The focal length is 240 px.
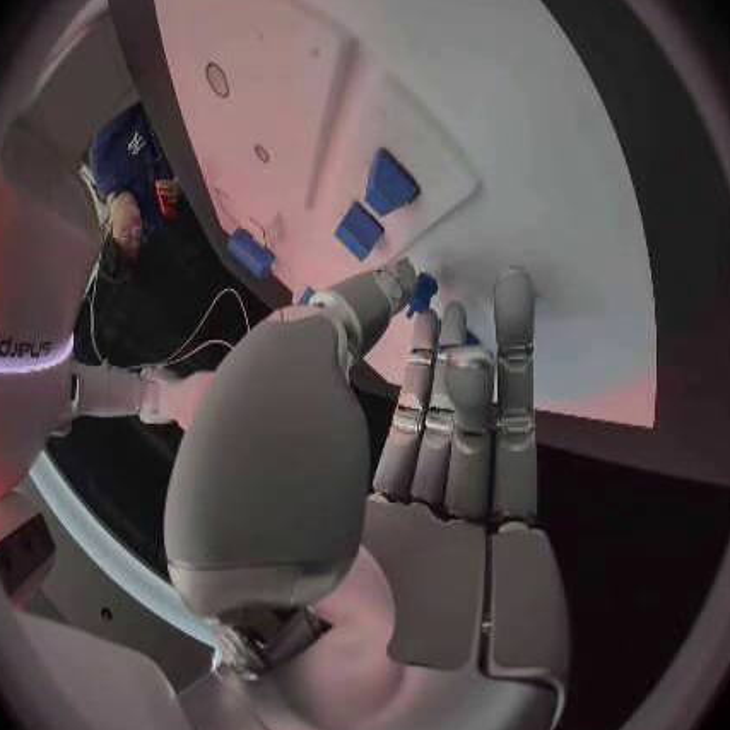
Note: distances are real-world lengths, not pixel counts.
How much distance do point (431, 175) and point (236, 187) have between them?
0.626 ft

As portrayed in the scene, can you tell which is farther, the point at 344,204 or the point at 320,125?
the point at 344,204

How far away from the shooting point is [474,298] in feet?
0.42

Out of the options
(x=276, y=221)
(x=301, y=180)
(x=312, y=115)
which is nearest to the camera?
(x=312, y=115)

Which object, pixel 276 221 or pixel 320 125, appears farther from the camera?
pixel 276 221

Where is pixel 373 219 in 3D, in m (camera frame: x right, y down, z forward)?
(0.005, -0.064, 0.118)

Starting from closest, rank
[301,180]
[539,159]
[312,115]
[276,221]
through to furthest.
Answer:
[539,159] < [312,115] < [301,180] < [276,221]

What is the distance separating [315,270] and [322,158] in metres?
0.14

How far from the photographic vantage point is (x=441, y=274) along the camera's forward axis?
0.13m

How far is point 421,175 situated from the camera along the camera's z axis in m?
0.08

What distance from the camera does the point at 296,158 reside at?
112 mm

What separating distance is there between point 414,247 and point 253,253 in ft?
0.72

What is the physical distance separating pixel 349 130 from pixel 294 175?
55 millimetres

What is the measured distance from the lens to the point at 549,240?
74mm

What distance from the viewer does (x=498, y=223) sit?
8.6 cm

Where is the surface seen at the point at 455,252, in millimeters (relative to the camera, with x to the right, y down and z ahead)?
(49, -49, 114)

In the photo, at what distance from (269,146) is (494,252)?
141mm

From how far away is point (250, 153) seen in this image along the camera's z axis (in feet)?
0.42

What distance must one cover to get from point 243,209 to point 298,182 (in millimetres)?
108

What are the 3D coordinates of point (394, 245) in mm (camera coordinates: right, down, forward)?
(17, -56, 129)

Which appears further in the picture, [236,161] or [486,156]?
[236,161]

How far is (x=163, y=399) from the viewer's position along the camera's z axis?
0.43 meters

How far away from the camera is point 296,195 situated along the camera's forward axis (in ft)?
0.47
